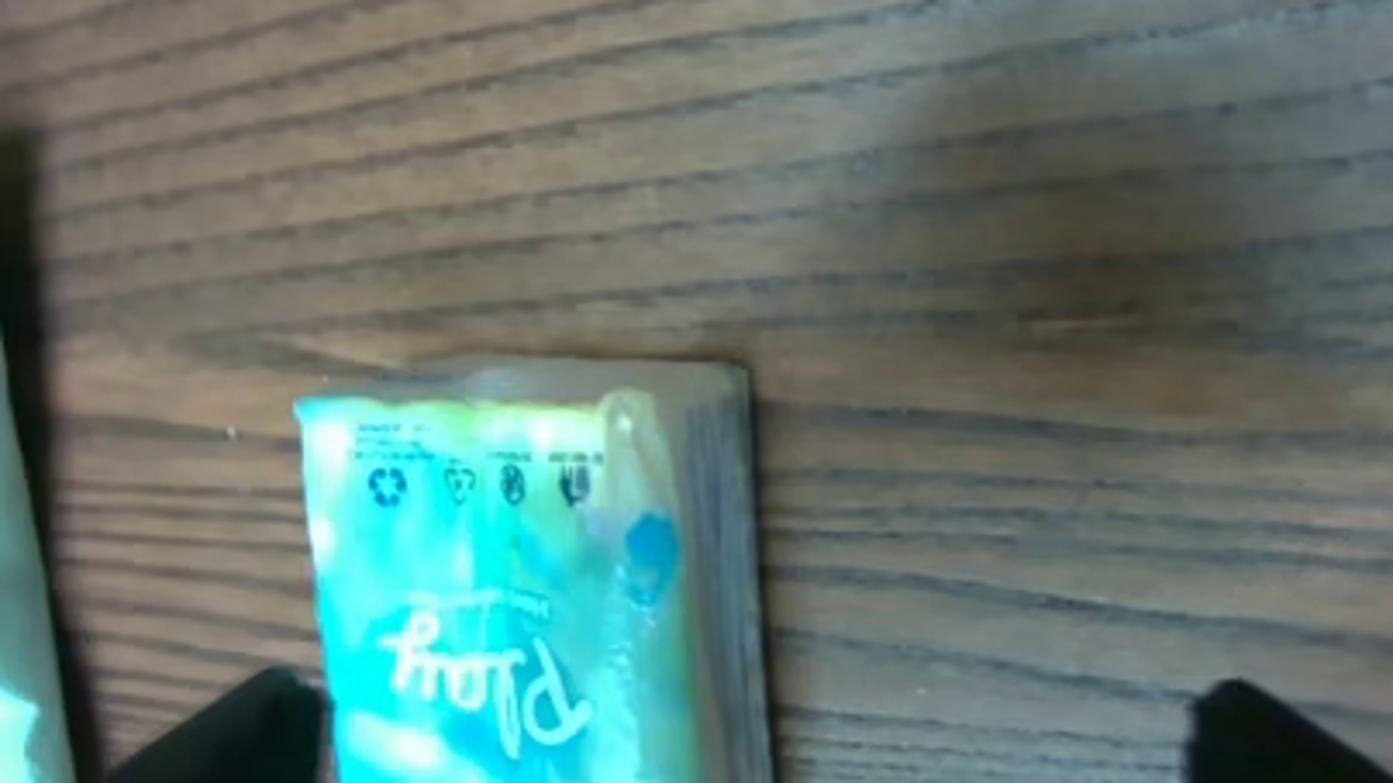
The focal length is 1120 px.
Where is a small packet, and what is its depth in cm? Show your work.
Position in the image: (532, 529)
Edges: (330, 669), (757, 643)
Apparent size = sqrt((757 - 330)^2 + (669 - 643)^2) = 428 px
Actual size: about 5.1 cm
Distance = focal length * actual size / apparent size = 1120 * 5.1 / 428 = 13.3 cm
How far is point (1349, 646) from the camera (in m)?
0.13
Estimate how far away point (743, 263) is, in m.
0.14
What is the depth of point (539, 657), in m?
0.12
